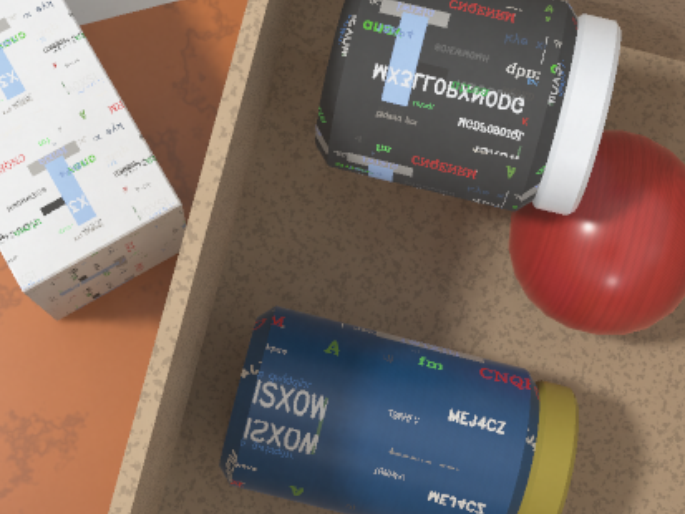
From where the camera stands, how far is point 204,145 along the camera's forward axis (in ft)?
1.937

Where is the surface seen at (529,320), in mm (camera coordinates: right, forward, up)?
(78, 587, -26)

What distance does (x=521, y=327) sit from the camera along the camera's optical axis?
23.07 inches

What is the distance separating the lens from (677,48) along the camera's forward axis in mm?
595

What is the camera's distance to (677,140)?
0.603 m

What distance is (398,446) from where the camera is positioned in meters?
0.506

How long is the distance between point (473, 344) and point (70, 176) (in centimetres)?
18.8

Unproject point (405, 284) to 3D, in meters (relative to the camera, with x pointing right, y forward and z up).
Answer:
(0.026, 0.585, -0.011)

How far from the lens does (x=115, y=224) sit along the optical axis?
487 millimetres

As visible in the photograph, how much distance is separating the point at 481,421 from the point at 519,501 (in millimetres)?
32

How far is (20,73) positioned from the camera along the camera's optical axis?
0.493 meters

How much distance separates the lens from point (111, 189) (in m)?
0.489
